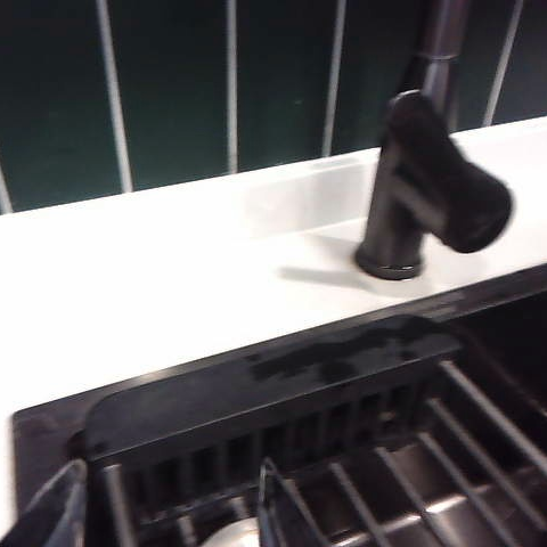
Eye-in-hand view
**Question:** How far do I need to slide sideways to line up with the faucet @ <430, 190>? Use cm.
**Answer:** Right: 11.6 cm

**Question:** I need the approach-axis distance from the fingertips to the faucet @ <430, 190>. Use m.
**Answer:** 0.196 m

